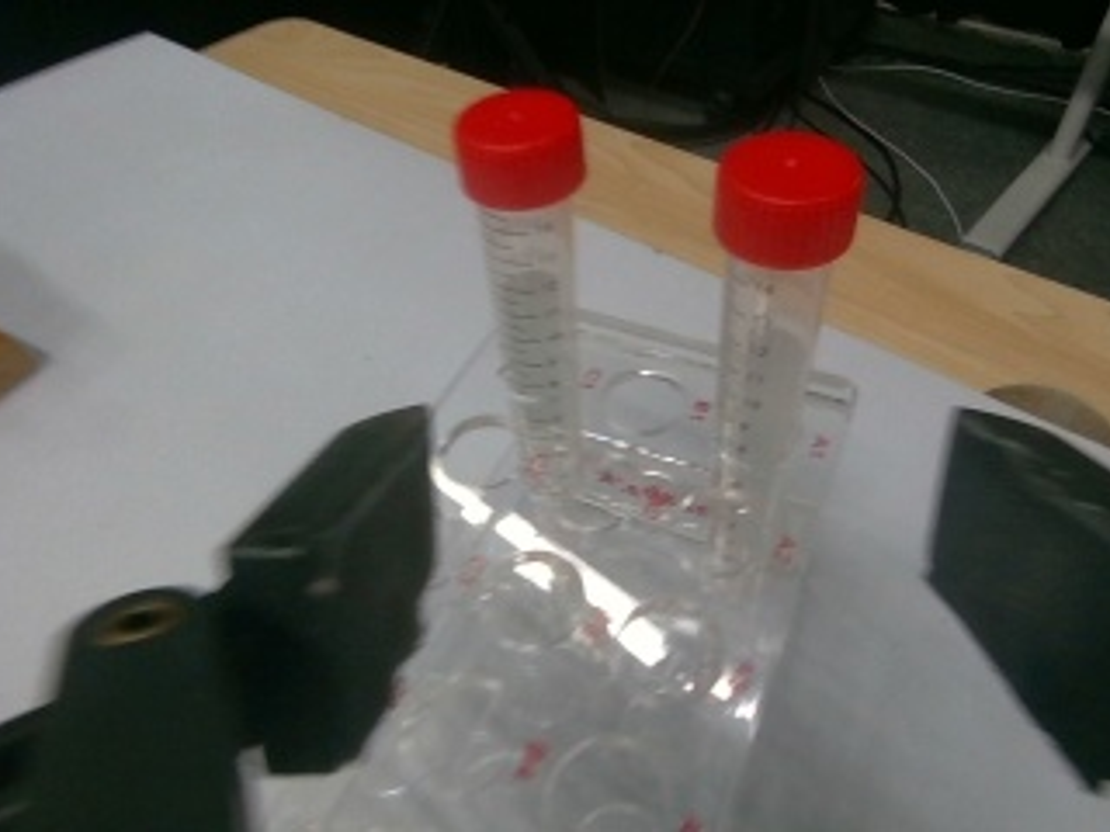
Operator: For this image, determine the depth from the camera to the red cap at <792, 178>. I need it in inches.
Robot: 4.1 inches
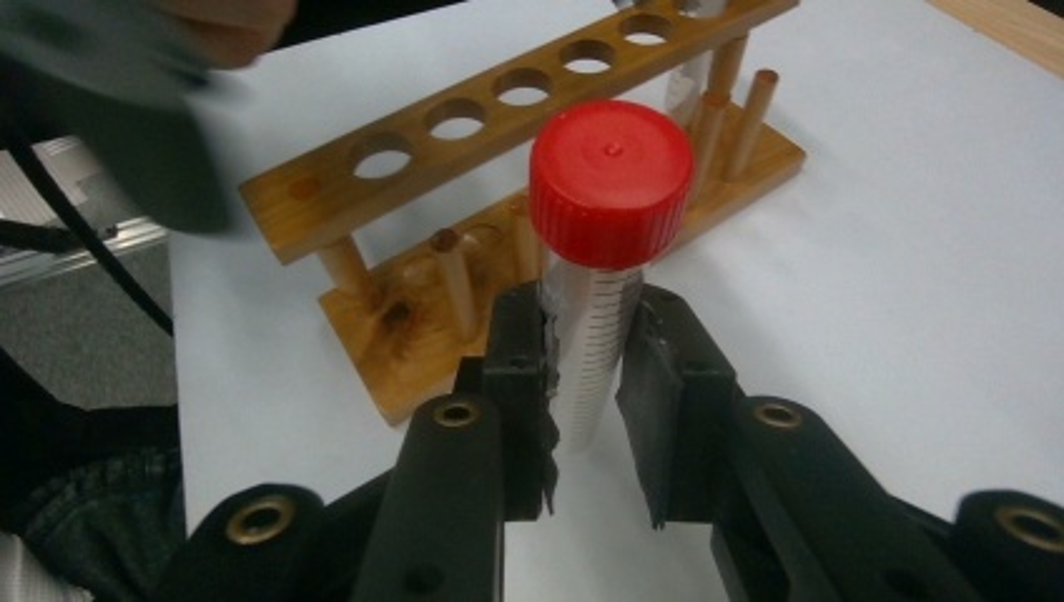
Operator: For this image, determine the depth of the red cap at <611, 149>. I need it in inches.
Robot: 2.6 inches
